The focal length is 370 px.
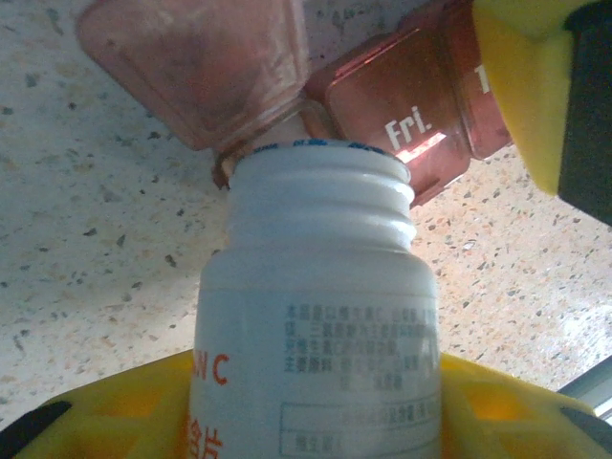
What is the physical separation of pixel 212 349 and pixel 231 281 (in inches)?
0.45

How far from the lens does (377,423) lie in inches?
2.15

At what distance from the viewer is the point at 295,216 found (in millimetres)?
62

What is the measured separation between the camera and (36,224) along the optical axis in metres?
0.093

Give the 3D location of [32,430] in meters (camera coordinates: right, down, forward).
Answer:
(-0.042, 0.031, 0.057)

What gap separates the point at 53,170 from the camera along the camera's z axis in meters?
0.089

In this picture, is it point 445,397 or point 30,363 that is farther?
point 30,363

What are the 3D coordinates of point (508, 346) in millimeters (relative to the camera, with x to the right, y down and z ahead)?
(94, 55, 172)

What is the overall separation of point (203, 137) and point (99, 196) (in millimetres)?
44

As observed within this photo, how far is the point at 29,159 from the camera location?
8.7 centimetres

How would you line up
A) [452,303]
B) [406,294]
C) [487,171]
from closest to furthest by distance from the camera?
1. [406,294]
2. [487,171]
3. [452,303]

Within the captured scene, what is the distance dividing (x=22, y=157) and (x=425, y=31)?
96 mm

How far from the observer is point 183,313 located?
0.115 meters

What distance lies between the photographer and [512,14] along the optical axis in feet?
0.196

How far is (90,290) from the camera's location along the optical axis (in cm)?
10.4

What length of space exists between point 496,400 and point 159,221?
0.294 ft

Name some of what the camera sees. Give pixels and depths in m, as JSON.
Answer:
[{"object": "containers", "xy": [393, 105], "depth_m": 0.084}, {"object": "white bottle", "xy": [316, 316], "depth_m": 0.055}]

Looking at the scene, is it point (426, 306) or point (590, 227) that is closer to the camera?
point (426, 306)
